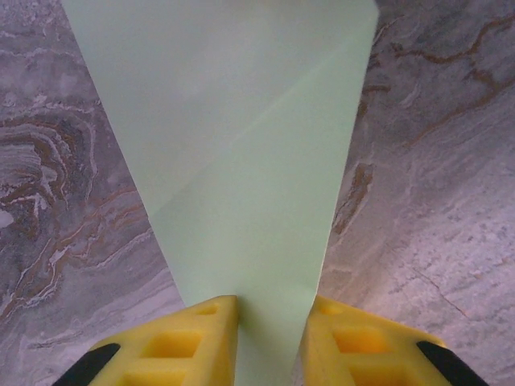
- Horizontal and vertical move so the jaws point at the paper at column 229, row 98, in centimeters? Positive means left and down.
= 1.3, -5.4
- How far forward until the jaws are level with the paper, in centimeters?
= 4.5
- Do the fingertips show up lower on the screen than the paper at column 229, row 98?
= yes
